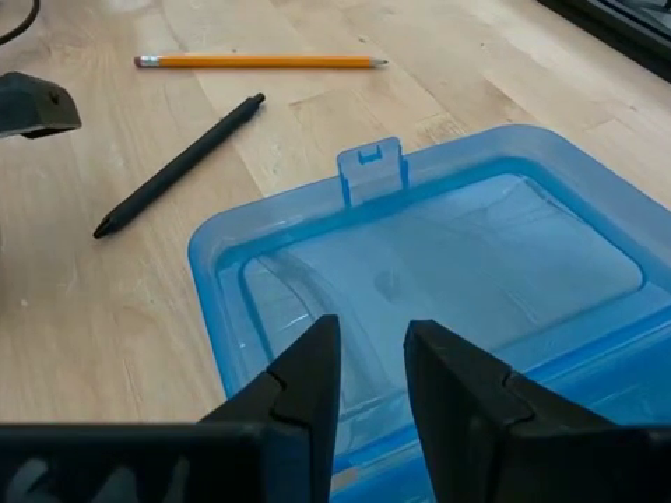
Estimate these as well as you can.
| the point at [397, 207] depth (from camera) (meters) | 0.257 |
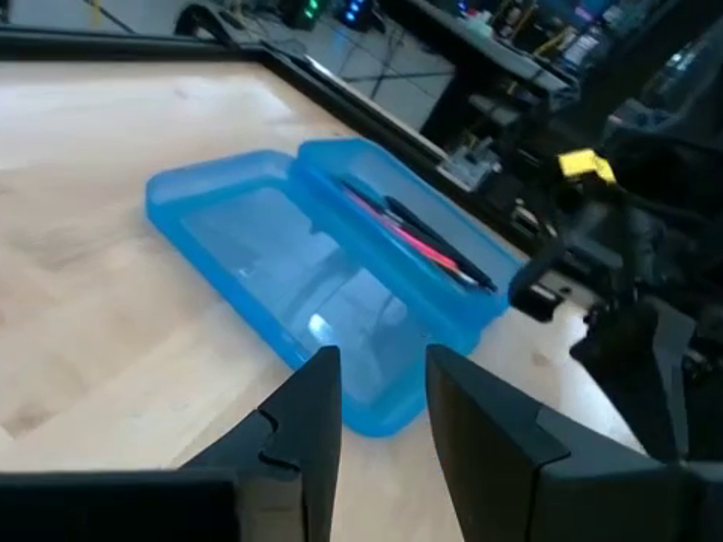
| the point at [597, 214] depth (from camera) (meters) | 0.287 |
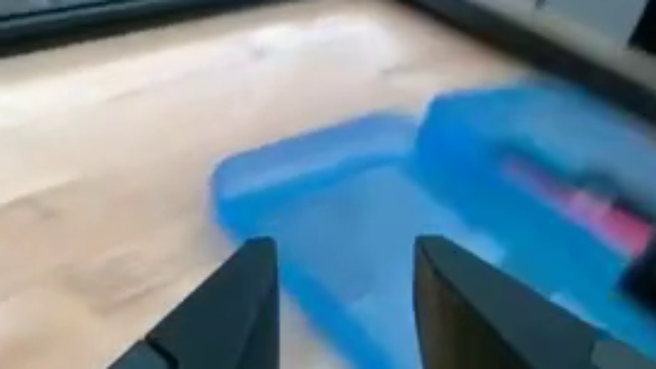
| the point at [100, 20] depth (from camera) (meters) | 0.488 |
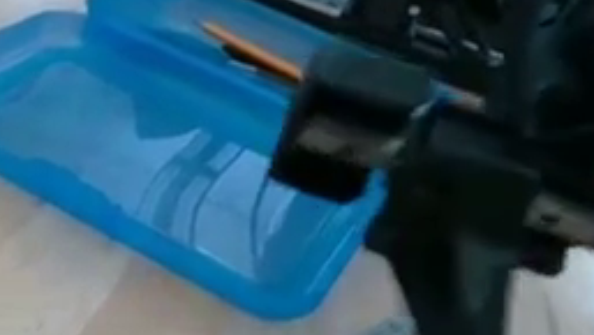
| the point at [72, 204] depth (from camera) (meters) | 0.310 |
